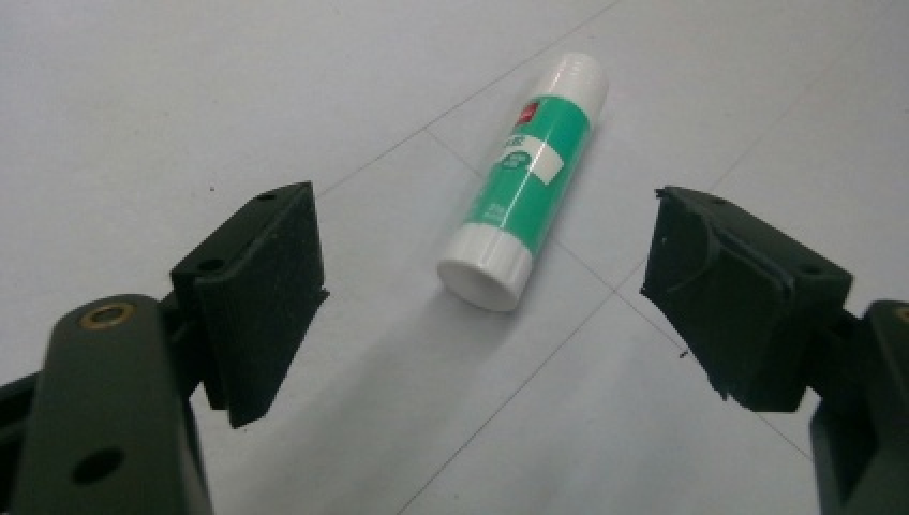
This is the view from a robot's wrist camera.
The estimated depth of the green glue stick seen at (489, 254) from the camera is 126 mm.
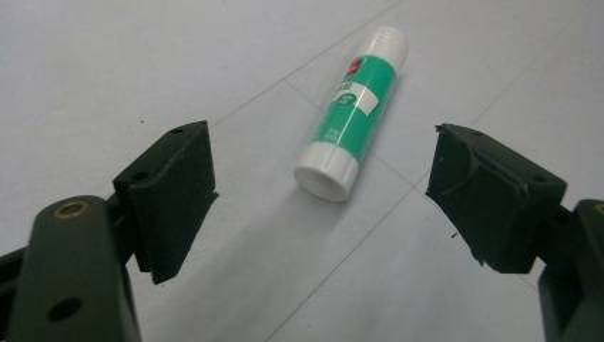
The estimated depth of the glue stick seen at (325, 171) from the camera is 122 mm.
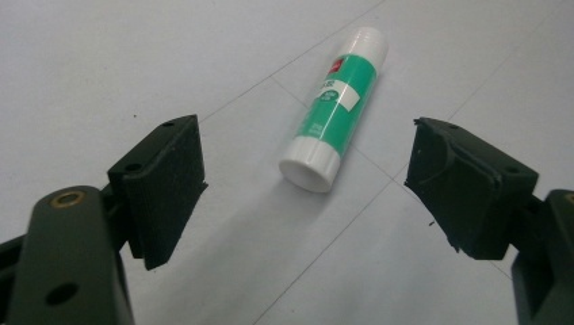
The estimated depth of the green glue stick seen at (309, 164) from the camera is 123 mm.
